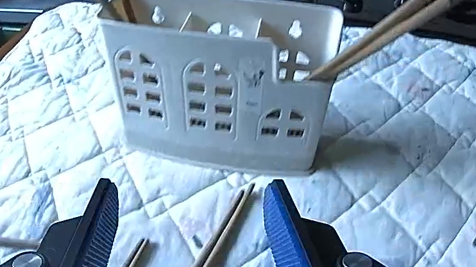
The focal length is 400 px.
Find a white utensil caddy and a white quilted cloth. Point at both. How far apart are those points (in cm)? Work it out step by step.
White utensil caddy: at (212, 84), depth ≈ 30.7 cm
White quilted cloth: at (425, 179), depth ≈ 32.9 cm
Offset in the image plane ≈ 23.3 cm
Depth offset = 32.9 − 30.7 = 2.2 cm
Distance = √(offset in the image plane² + depth offset²) = √(23.3² + 2.2²) = 23.4 cm
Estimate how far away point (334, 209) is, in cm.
31.8
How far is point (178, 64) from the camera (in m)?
0.305
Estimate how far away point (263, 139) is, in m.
0.334
